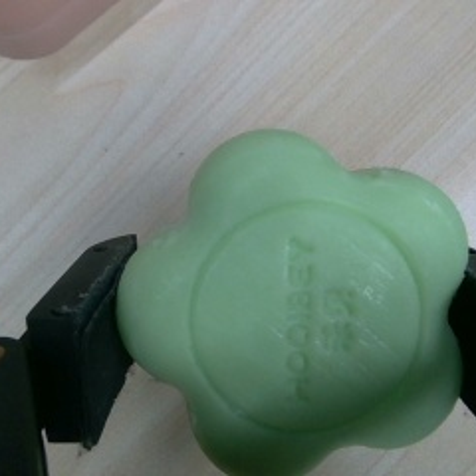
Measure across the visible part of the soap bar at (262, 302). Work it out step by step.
True size ≈ 5.8 cm
Edges: (120, 295), (445, 312)
Size in the image = √((445 - 120)² + (312 - 295)²) = 325 px
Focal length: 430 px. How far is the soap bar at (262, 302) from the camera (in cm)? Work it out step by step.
Depth = focal length · true size / size in the image = 430 · 5.8 / 325 = 7.7 cm
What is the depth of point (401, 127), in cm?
15.0
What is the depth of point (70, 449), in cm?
13.9
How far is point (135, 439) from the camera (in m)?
0.140
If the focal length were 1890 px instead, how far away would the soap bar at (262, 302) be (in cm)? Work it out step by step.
Depth = focal length · true size / size in the image = 1890 · 5.8 / 325 = 33.7 cm
